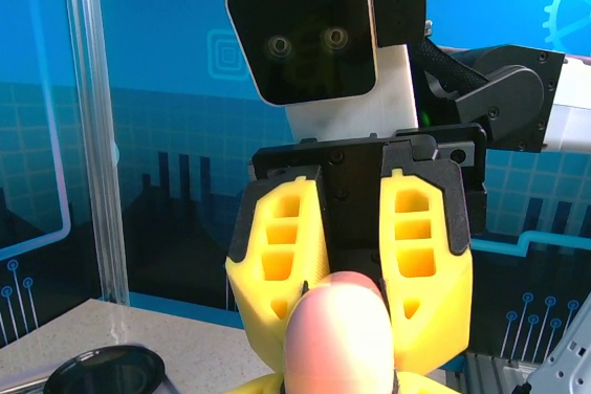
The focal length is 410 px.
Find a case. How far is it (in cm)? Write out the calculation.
Pixel: (338, 388)
Opposite edges: (285, 387), (393, 387)
Size in pixels = 393 − 285 = 108 px
True size ≈ 2.0 cm
Distance = focal length × true size ÷ size in pixels = 410 × 2.0 ÷ 108 = 7.6 cm
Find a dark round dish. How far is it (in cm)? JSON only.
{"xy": [105, 378], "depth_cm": 58.4}
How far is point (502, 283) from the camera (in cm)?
69.4
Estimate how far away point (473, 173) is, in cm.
16.4
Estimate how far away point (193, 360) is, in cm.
65.7
